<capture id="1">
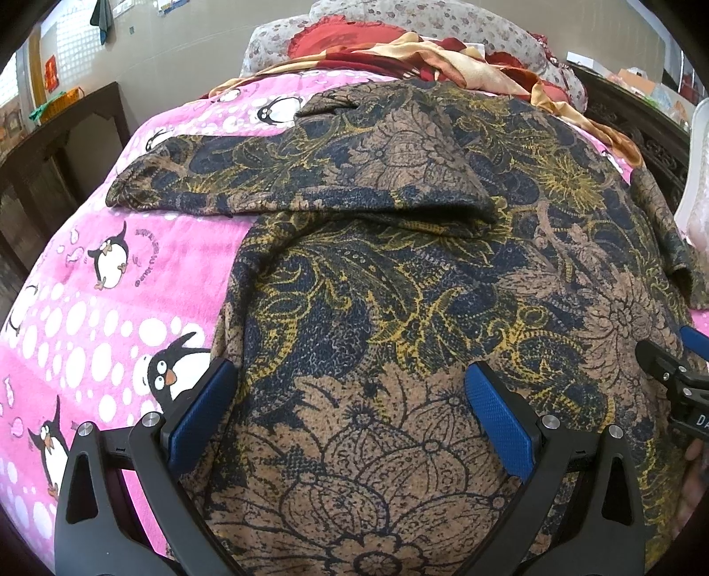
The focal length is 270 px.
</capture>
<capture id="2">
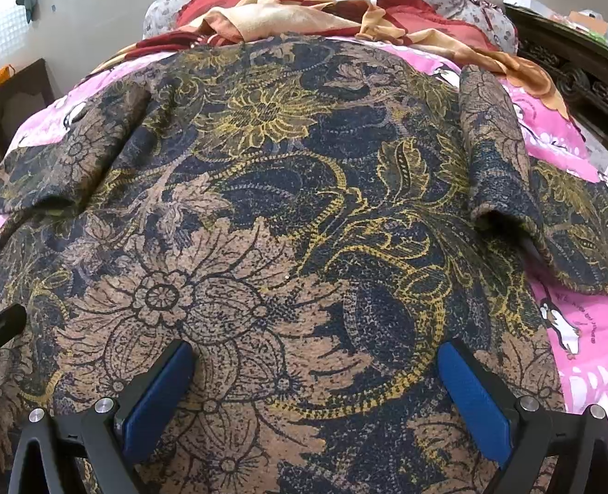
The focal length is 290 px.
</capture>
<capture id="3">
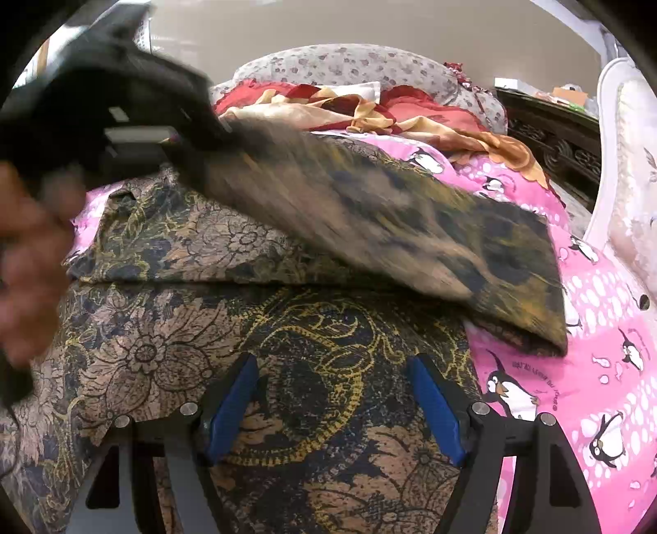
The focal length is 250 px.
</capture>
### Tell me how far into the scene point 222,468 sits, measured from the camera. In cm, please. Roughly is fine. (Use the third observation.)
Roughly 8 cm.

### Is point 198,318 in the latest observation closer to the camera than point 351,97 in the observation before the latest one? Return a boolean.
True

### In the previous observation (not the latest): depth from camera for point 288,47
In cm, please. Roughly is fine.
Roughly 23 cm.

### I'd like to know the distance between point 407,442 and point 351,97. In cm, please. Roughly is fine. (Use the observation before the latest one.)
Roughly 21 cm.

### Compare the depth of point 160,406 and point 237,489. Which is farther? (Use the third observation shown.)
Point 160,406.

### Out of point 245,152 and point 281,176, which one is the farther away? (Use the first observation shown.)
Point 245,152.

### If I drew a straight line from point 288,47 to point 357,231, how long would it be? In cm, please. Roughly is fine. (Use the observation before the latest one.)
Roughly 21 cm.

